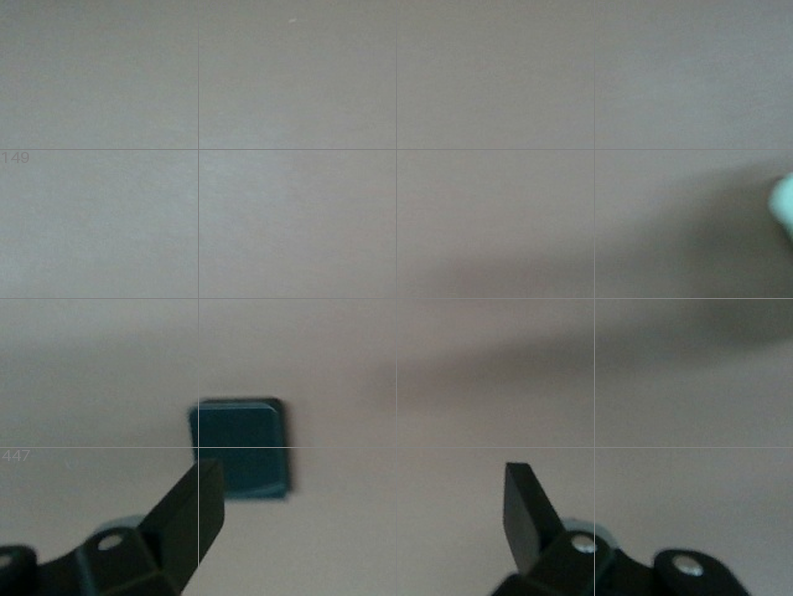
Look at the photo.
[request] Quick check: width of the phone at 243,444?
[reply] 7.6 cm
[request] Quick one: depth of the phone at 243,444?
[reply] 37.9 cm
